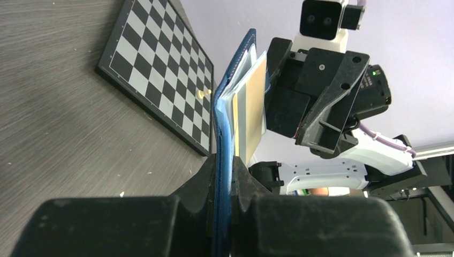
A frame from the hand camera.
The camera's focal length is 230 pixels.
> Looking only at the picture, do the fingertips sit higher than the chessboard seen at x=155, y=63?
no
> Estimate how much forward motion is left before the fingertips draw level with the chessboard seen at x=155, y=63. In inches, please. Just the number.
11.2
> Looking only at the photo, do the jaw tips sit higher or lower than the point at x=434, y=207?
higher
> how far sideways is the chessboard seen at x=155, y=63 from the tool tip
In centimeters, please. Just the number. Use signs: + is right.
-12.8
